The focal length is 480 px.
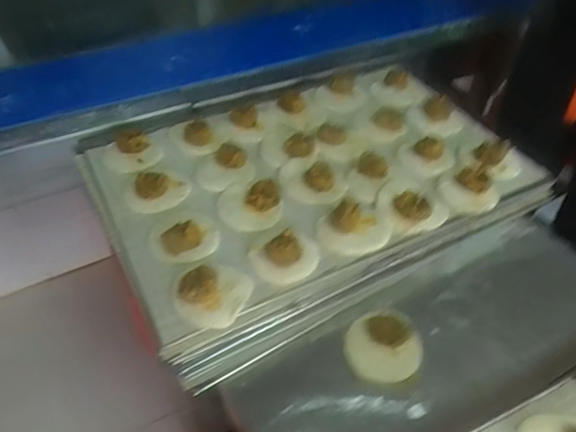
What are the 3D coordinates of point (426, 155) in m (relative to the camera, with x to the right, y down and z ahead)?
(0.202, -0.089, 0.701)

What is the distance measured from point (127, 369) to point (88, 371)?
13.3 centimetres

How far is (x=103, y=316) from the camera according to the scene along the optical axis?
1601mm

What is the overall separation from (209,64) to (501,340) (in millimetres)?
811

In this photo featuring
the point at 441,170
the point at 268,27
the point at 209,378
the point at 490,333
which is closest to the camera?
the point at 209,378

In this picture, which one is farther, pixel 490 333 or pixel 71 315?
pixel 71 315

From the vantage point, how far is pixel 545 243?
2.215 feet

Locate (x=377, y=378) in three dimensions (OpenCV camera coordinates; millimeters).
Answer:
(98, 179, 531)

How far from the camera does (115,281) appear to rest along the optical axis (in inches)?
62.94

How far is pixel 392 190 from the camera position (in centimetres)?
66.6

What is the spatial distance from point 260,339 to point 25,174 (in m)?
0.518

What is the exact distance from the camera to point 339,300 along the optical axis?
0.581m

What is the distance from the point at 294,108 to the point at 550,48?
0.531 metres

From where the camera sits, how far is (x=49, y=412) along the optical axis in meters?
1.525

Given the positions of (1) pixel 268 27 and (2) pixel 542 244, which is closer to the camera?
(2) pixel 542 244

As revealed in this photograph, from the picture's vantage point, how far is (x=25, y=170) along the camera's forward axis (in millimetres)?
794

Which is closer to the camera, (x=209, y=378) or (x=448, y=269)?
(x=209, y=378)

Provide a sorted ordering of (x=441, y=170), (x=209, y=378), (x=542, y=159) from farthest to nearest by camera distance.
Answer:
(x=542, y=159) → (x=441, y=170) → (x=209, y=378)

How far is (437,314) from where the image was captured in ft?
1.915

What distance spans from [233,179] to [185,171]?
83 mm

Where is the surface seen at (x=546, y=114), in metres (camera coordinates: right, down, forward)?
(0.512, -0.201, 0.954)

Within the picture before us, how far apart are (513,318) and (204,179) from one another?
44.4 centimetres

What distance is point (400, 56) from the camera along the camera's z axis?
3.023ft
